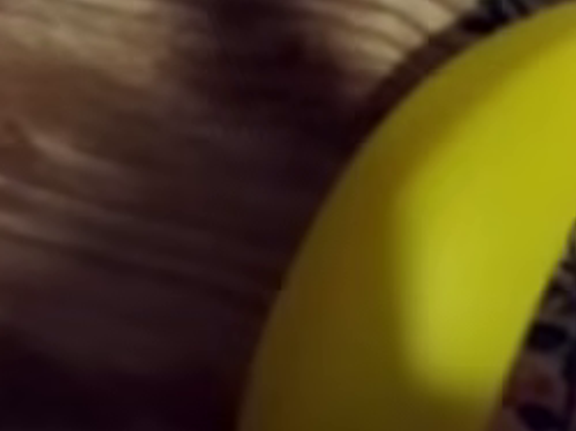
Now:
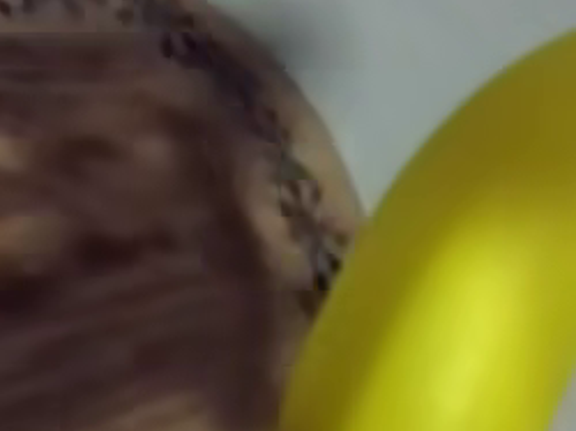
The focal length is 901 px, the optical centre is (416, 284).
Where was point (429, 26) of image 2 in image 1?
out of view
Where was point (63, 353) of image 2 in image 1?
out of view
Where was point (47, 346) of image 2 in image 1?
out of view
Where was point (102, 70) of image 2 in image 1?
out of view
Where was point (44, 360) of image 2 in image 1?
out of view
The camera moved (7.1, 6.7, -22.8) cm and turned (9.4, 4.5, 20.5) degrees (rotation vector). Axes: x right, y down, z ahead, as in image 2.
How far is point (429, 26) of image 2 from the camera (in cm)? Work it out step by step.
In image 1: out of view, so can't triangulate
Depth by eye ≈ 40.1 cm
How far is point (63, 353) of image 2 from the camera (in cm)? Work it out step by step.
In image 1: out of view, so can't triangulate
Depth by eye ≈ 33.1 cm
